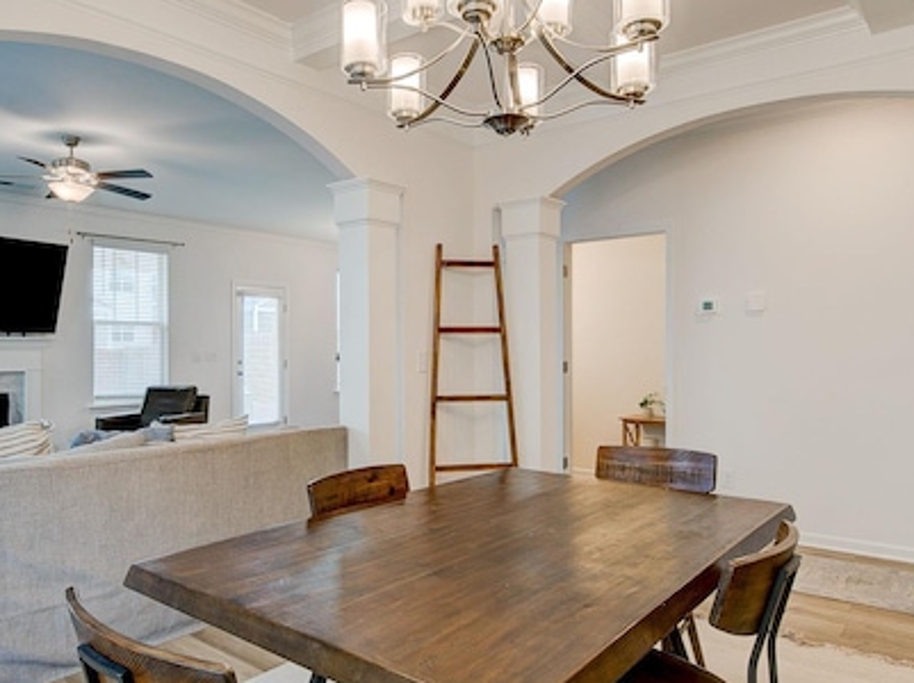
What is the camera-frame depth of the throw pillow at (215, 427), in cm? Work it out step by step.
Opposite edges: (173, 436), (249, 423)
True size parallel to the image plane ≈ 36.9 cm
Apparent size = √((249 - 173)² + (436 - 423)²) = 77 px
Focal length ≈ 710 px
Depth = focal length × true size / apparent size = 710 × 36.9 / 77 = 340.2 cm
